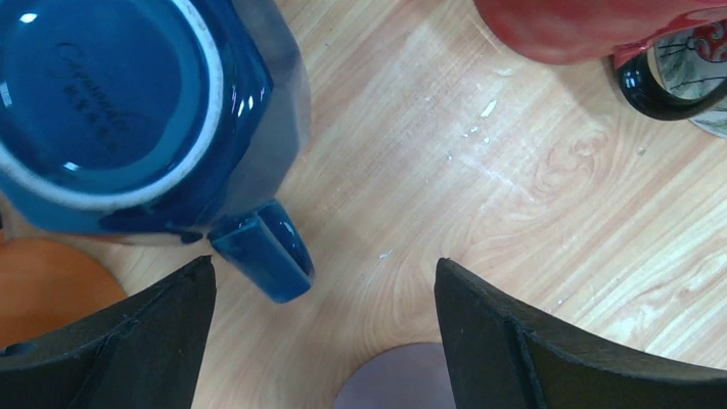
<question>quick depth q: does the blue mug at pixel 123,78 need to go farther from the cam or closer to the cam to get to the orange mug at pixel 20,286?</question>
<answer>farther</answer>
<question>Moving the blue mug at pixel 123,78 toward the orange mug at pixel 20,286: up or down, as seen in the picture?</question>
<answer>down</answer>
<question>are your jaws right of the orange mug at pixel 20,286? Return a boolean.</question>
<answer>true</answer>
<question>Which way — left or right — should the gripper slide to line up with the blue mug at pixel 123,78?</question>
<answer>left</answer>
